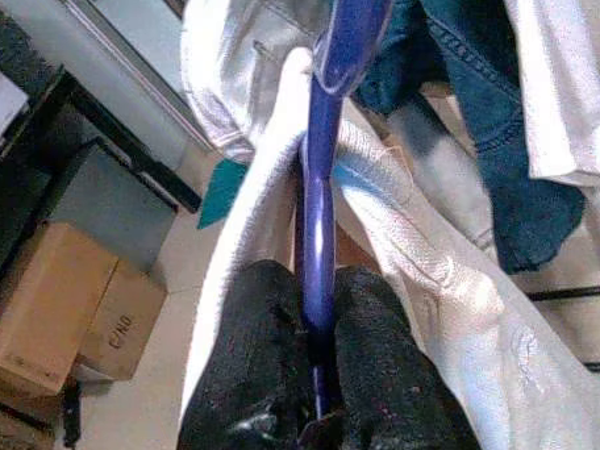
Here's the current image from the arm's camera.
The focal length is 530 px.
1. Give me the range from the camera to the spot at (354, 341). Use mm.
72 millimetres
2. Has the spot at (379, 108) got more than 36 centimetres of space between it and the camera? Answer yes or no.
yes
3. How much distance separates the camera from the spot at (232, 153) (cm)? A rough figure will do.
56 centimetres
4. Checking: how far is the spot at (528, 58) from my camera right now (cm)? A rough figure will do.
36 centimetres
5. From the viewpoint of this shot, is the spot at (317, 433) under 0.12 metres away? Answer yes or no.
yes
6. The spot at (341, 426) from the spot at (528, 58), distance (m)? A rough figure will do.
0.35 metres
